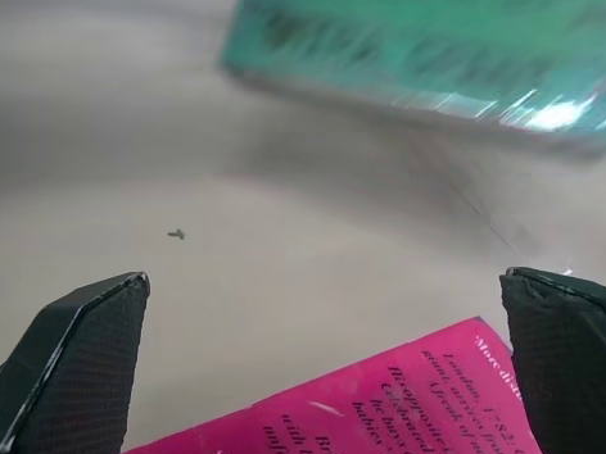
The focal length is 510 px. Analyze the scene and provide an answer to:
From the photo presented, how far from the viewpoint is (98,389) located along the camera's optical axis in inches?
2.95

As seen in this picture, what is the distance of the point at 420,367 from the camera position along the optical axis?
171 millimetres

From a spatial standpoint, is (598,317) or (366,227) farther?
(366,227)

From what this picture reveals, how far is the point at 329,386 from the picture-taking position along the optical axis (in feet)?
0.507

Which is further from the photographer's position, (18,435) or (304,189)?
(304,189)

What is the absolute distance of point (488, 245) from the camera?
0.977 ft

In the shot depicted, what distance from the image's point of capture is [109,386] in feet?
0.263

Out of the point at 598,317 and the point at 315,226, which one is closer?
the point at 598,317

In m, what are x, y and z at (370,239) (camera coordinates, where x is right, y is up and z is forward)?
(0.036, -0.007, 0.272)

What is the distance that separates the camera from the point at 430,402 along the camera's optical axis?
0.162 meters

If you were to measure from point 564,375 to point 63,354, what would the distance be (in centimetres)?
7.5

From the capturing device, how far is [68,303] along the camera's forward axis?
0.249 ft

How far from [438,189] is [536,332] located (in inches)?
9.45

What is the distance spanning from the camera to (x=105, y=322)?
80mm

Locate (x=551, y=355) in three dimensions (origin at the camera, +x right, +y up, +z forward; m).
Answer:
(0.041, -0.021, 0.084)

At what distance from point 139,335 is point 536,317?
7.4 centimetres

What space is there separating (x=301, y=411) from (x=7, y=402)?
10.0 centimetres

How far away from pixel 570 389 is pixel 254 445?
86 millimetres

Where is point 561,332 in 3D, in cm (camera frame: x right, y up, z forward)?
(4.1, -1.7, 8.1)

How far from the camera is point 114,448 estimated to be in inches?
3.11

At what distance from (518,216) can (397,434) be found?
219 millimetres
